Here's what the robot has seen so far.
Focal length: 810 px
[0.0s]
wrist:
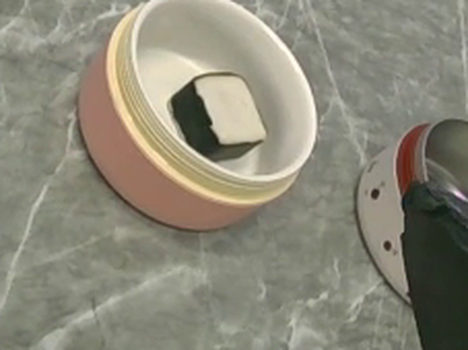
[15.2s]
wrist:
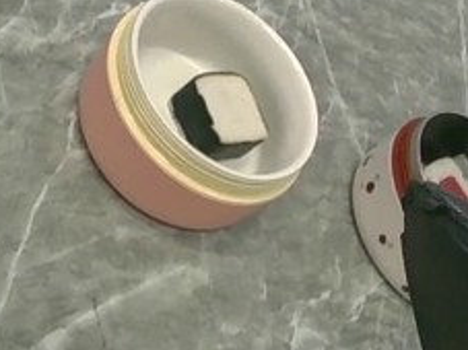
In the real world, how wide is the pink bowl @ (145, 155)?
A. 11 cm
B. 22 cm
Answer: A
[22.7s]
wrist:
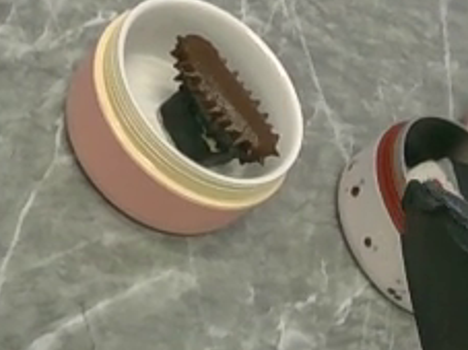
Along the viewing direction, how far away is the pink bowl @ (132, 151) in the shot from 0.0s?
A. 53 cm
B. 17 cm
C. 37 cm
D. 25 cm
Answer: C
